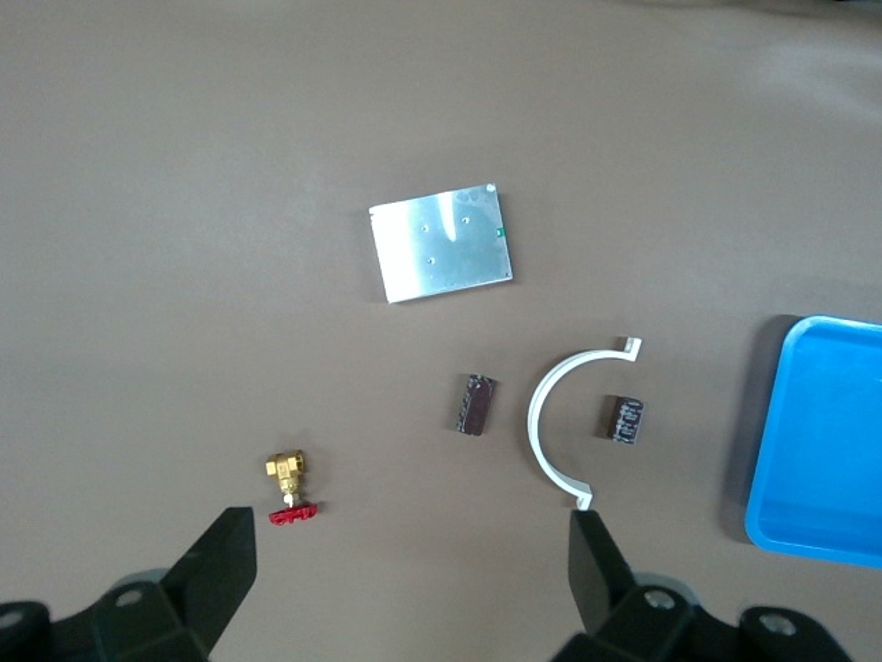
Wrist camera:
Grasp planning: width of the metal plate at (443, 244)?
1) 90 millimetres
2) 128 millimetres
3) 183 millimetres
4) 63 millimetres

2

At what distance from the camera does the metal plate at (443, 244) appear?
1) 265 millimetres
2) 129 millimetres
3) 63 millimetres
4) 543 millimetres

4

